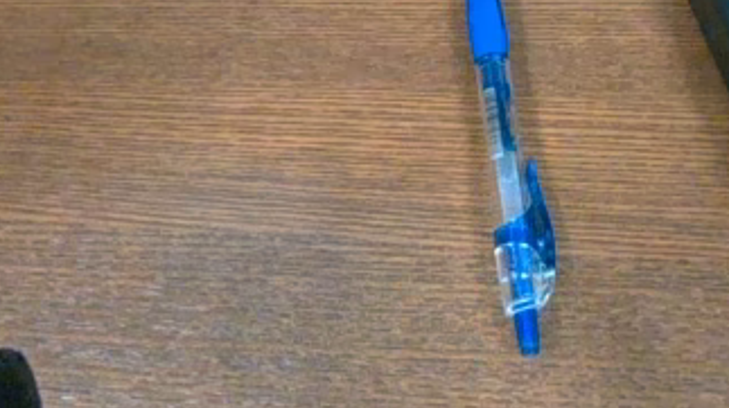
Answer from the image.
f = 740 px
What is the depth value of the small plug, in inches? This image doesn't seem to have a small plug in it.
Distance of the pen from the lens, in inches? around 8.3 inches
